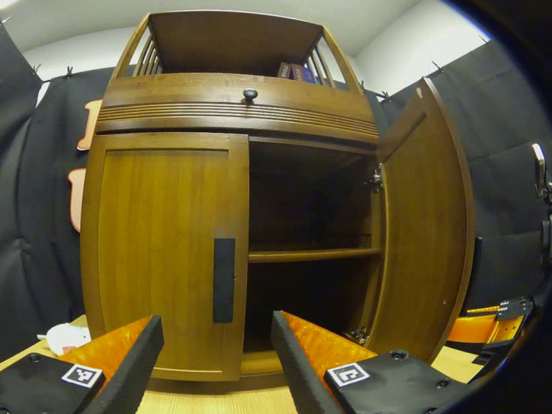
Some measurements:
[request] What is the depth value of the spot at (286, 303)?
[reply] ~72.6 centimeters.
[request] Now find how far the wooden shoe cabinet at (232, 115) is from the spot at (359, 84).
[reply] ~34.2 centimeters.
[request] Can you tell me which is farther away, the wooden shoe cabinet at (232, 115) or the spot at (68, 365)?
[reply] The wooden shoe cabinet at (232, 115).
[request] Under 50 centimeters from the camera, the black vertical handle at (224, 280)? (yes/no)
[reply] Yes.
